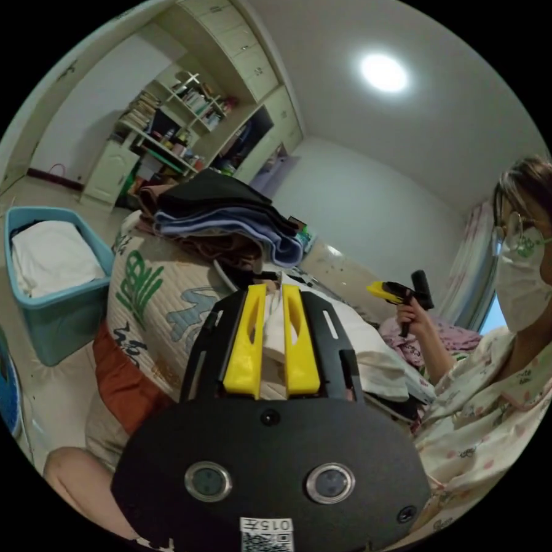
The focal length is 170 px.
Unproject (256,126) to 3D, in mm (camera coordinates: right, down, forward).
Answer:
(-446, -3364, 3033)

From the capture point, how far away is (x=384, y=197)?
12.197ft

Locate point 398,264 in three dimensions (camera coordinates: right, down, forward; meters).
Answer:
(2.992, -0.316, 3.607)

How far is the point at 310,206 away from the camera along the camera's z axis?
4.276 meters

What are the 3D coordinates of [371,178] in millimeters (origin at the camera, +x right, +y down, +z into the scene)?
(2560, -2633, 3801)

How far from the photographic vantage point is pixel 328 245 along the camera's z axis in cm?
405.7

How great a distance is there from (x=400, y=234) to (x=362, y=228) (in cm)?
102.7

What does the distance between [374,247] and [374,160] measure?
100.79 inches

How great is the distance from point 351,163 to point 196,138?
157.24 inches

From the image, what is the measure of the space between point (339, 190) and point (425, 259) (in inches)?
112.48

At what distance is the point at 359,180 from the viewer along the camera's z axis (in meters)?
3.900

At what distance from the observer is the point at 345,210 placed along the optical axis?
158.43 inches

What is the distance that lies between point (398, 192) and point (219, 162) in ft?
14.670

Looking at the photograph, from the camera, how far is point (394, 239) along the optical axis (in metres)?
3.645

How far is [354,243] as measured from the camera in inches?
155.29

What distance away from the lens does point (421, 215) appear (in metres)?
3.404

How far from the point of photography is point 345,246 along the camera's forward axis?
399.9 cm
